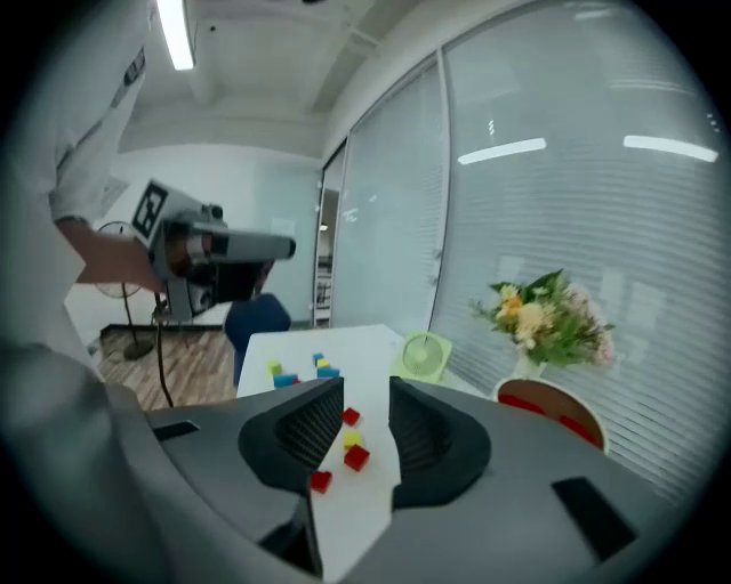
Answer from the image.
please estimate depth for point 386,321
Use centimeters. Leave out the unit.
85.1

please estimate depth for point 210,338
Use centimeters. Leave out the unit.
172.5

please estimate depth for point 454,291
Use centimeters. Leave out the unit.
53.0

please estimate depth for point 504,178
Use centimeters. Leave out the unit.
35.5

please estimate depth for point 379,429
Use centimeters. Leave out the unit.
29.6

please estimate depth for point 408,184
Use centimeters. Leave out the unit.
70.0

